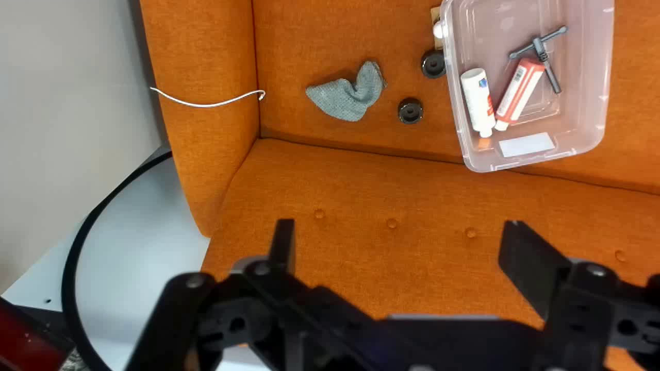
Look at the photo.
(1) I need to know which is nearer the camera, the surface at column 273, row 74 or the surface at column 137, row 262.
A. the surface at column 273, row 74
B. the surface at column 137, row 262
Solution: A.
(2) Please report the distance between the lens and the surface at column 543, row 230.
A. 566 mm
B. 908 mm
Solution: B.
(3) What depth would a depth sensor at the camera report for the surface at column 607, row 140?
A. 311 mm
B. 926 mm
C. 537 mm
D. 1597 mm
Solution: B.
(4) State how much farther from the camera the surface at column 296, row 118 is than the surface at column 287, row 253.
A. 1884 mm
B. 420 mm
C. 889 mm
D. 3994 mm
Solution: C.
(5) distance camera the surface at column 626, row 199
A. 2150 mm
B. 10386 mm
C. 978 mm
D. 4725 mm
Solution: C.
